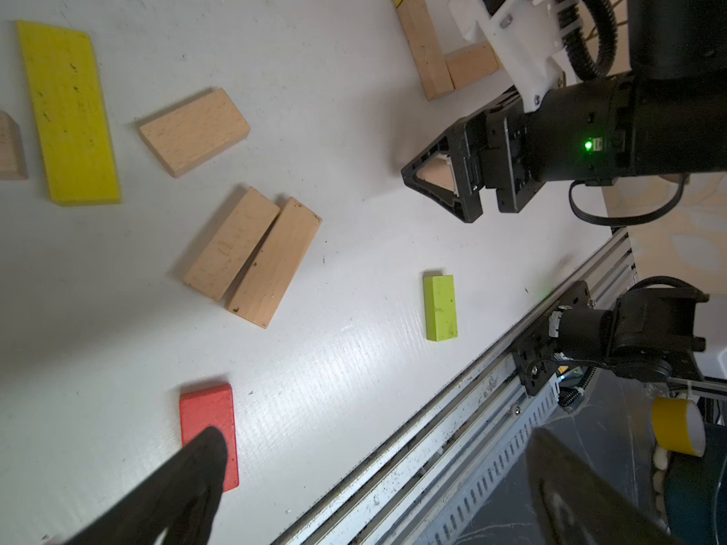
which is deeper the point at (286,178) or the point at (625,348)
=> The point at (625,348)
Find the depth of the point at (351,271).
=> 262 mm
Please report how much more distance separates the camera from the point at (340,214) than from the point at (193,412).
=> 70 mm
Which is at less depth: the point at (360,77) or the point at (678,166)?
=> The point at (678,166)
